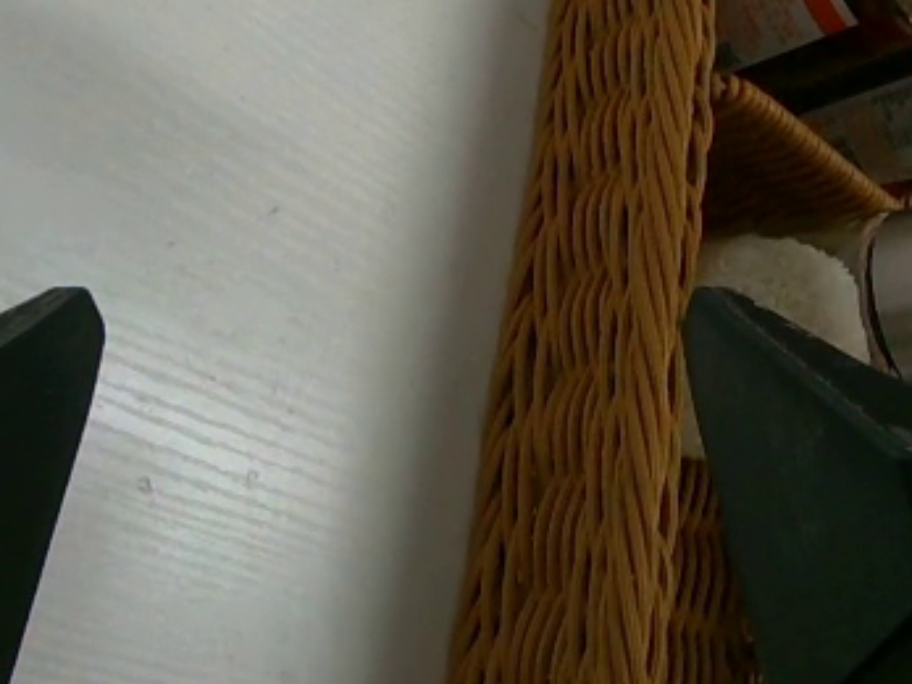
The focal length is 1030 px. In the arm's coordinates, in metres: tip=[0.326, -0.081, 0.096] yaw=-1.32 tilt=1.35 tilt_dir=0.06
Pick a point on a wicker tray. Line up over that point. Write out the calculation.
Wicker tray: at (605, 682)
Where the gripper would land: (140, 404)
Offset right in the image ≈ 0.072 m
Offset up in the image ≈ -0.053 m
Image right, in the arm's axes = (cos(yaw), sin(yaw)) = (cos(-1.32), sin(-1.32)) = (0.248, -0.969)
Image up, in the arm's axes = (-sin(yaw), cos(yaw)) = (0.969, 0.248)
Move = offset right * image right + offset up * image up = 0.072 * (0.248, -0.969) + (-0.053) * (0.969, 0.248) = (-0.034, -0.083) m
New position = tip + move = (0.326, -0.081) + (-0.034, -0.083) = (0.292, -0.164) m
Distance to move = sqrt((-0.034)^2 + (-0.083)^2) = 0.090 m
Lined up to begin with (within 0.02 m)? 0.090 >= 0.02, so no
